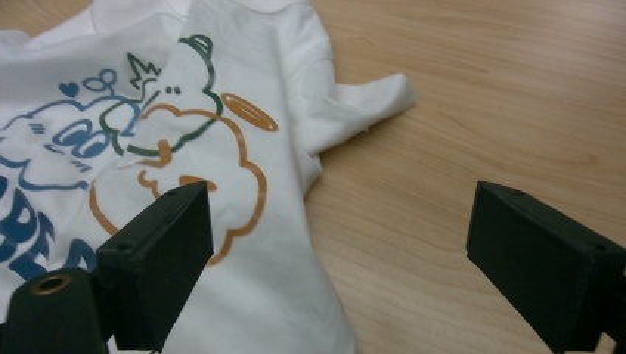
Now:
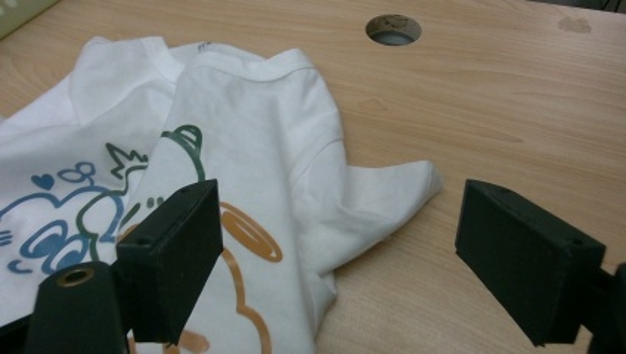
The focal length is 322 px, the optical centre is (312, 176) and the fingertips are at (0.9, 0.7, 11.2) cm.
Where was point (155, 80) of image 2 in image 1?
[168, 12]
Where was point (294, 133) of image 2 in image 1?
[291, 56]
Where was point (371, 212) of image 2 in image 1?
[353, 106]
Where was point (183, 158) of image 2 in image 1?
[197, 59]
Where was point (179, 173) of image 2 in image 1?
[193, 69]
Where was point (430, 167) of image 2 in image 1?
[404, 79]
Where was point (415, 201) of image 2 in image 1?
[391, 102]
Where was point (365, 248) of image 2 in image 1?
[347, 135]
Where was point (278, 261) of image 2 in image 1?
[274, 131]
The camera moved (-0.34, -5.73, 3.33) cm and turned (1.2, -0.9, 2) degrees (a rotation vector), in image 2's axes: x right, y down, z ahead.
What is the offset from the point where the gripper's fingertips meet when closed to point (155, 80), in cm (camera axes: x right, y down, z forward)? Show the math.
Same point in image 1: (168, 12)
Lens distortion: small
Without the rotation = (168, 12) rotated by (-1.2, 0.9, -2) degrees = (170, 26)
Parallax in y = 26 - 80 = -54 px
Pixels from centre = 26 - 176 = -150 px
Depth = (focal length * move down - pixels from centre * move ahead) / parallax = (322 * (-5.73) - (-150) * 3.33) / (-54) = (-1845.06 - (-499.5)) / (-54) = -1345.56 / (-54) = 24.9 cm
Right of the camera = (x - centre x) * depth / focal length = (155 - 312) * 24.9 / 322 = -12.1 cm
Down from the camera = (y - centre y) * depth / focal length = (80 - 176) * 24.9 / 322 = -7.4 cm
From the fingertips = (right, down, depth) - fingertips = (-12.1, -7.4, 24.9) - (0.9, 0.7, 11.2) = (-13.0, -8.1, 13.7) cm
Between the fingers? no
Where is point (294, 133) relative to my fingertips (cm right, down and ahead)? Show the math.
Same point in image 1: (291, 56)
Lens distortion: small
Without the rotation = (291, 56) rotated by (-1.2, 0.9, -2) degrees = (292, 64)
Parallax in y = 64 - 133 = -69 px
Pixels from centre = 64 - 176 = -112 px
Depth = (focal length * move down - pixels from centre * move ahead) / parallax = (322 * (-5.73) - (-112) * 3.33) / (-69) = (-1845.06 - (-372.96)) / (-69) = -1472.1 / (-69) = 21.3 cm
Right of the camera = (x - centre x) * depth / focal length = (294 - 312) * 21.3 / 322 = -1.2 cm
Down from the camera = (y - centre y) * depth / focal length = (133 - 176) * 21.3 / 322 = -2.8 cm
From the fingertips = (right, down, depth) - fingertips = (-1.2, -2.8, 21.3) - (0.9, 0.7, 11.2) = (-2.1, -3.5, 10.1) cm
Between the fingers? no
